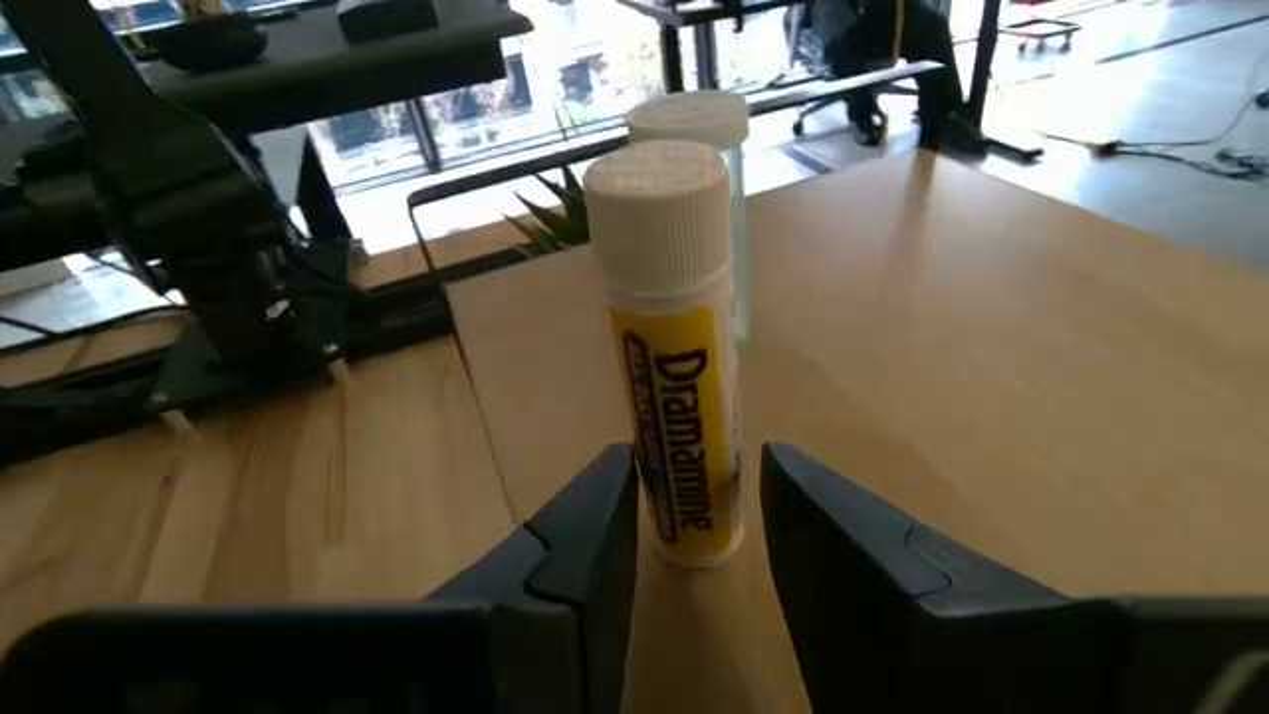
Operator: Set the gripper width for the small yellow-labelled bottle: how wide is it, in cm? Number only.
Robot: 1.6
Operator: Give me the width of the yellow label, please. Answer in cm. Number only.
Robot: 1.4
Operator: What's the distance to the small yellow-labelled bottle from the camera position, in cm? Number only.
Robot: 7.2
